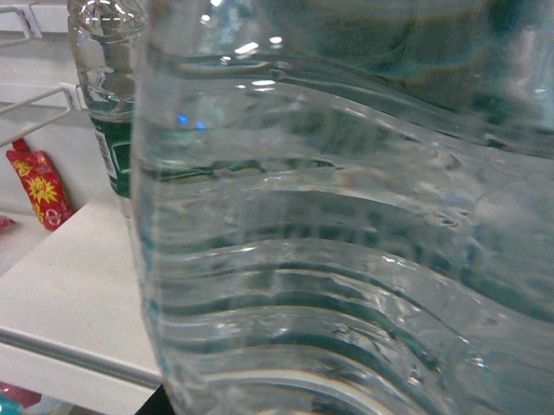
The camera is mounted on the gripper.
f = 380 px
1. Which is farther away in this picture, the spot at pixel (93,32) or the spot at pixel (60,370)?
the spot at pixel (60,370)
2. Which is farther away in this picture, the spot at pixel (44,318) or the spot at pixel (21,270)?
the spot at pixel (21,270)
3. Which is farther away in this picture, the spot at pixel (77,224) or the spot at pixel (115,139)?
the spot at pixel (77,224)
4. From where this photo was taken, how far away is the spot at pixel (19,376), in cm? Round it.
24 centimeters
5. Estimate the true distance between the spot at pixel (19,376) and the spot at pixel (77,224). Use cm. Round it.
13 centimeters
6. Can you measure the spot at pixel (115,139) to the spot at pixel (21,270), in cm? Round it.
15 centimeters
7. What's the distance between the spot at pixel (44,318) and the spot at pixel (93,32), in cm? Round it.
19 centimeters
